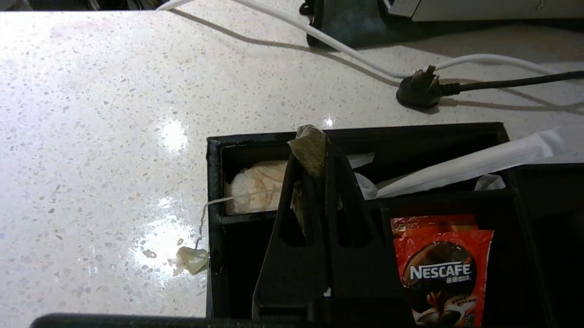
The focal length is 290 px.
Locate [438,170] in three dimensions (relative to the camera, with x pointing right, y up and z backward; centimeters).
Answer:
(8.2, -0.2, -16.7)

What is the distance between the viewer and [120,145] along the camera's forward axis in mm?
231

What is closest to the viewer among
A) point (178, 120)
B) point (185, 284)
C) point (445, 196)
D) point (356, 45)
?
point (445, 196)

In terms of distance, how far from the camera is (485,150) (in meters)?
0.162

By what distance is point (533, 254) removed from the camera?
0.149m

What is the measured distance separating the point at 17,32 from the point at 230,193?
0.948ft

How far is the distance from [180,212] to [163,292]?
0.054 metres

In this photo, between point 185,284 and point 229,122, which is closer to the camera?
point 185,284

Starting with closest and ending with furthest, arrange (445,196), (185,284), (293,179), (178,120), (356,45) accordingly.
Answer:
(293,179), (445,196), (185,284), (178,120), (356,45)

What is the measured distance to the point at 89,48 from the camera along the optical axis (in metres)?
0.267

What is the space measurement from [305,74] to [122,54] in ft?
0.562

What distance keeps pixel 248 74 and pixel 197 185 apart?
0.387 ft

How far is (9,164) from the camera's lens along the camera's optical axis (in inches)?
8.39

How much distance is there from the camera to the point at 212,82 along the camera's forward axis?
0.268 metres

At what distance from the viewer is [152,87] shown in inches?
10.15

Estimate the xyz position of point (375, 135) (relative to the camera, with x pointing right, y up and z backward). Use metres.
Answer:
(0.042, 0.016, -0.153)

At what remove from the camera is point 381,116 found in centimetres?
28.0

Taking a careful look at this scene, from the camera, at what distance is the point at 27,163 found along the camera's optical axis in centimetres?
21.5

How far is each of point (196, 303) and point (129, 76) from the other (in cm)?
20.1

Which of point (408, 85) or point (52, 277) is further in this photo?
point (408, 85)

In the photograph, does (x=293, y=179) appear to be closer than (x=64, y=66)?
Yes

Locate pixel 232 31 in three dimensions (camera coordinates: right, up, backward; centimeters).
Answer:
(-6.4, 13.7, -29.7)

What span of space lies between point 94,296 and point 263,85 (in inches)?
8.06
